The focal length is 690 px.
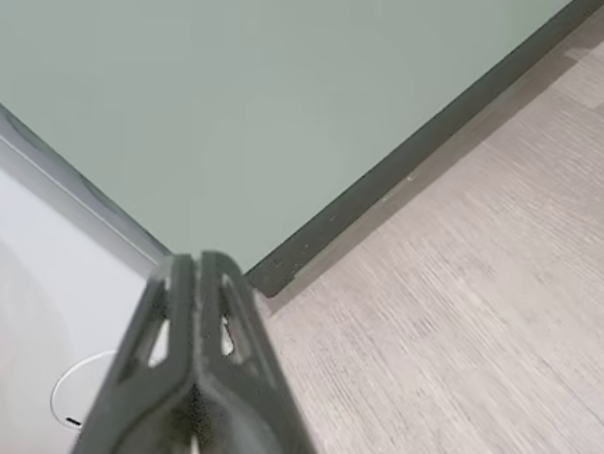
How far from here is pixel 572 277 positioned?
1.933 feet

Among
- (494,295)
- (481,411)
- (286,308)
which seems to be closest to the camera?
(481,411)

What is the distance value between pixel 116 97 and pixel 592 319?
39.9cm

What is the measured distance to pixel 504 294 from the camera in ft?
2.006

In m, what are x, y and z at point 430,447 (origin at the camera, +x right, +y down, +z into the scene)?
(0.099, 0.174, 0.562)

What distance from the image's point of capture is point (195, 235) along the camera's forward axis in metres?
0.604

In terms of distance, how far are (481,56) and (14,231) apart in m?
0.428

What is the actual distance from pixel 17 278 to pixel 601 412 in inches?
17.70

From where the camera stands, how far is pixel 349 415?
2.020 feet

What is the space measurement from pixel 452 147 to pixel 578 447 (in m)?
0.333

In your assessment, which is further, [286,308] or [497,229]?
[286,308]

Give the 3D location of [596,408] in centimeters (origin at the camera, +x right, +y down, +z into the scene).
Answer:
(20.4, 12.8, 51.8)

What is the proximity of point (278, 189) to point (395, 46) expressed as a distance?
155 millimetres

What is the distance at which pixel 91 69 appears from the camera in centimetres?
48.3

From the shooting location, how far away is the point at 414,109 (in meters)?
0.632

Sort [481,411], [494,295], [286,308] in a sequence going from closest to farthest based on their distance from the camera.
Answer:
[481,411] → [494,295] → [286,308]

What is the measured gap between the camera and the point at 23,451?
0.642 metres

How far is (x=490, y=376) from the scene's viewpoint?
57.1cm

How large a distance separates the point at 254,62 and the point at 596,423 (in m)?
0.360

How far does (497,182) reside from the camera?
685 mm

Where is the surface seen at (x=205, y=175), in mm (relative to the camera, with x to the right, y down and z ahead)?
(-82, -43, 573)

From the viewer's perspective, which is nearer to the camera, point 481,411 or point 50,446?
point 481,411
